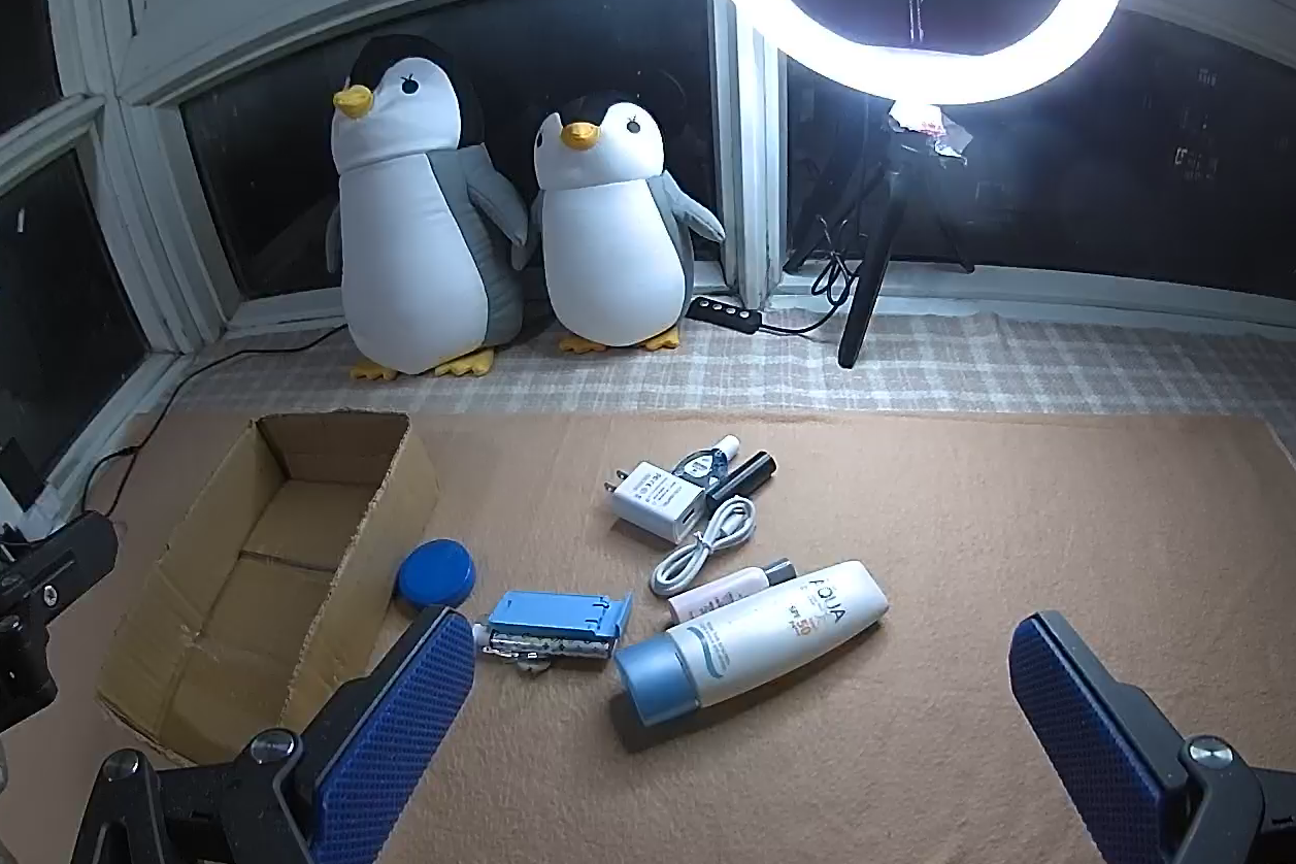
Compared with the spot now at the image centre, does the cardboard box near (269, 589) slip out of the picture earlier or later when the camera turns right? Earlier
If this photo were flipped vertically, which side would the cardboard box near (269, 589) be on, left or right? Left
